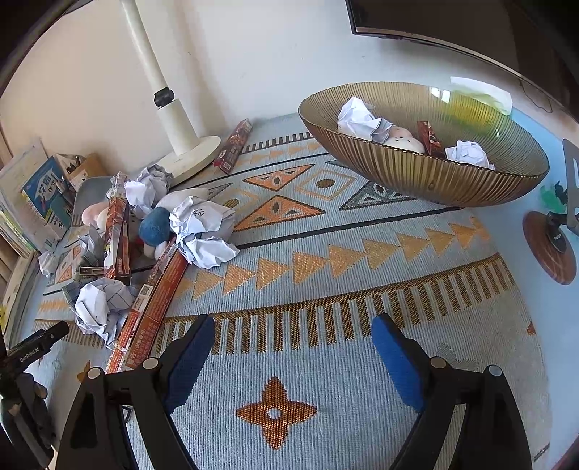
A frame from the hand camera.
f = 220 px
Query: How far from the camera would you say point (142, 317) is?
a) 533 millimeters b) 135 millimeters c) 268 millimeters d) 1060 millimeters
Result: b) 135 millimeters
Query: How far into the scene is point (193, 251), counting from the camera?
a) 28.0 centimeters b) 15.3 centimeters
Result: b) 15.3 centimeters
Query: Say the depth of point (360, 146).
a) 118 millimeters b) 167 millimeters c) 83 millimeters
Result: a) 118 millimeters
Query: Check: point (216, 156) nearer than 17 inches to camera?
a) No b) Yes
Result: b) Yes
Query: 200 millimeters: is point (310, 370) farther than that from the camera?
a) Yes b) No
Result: b) No
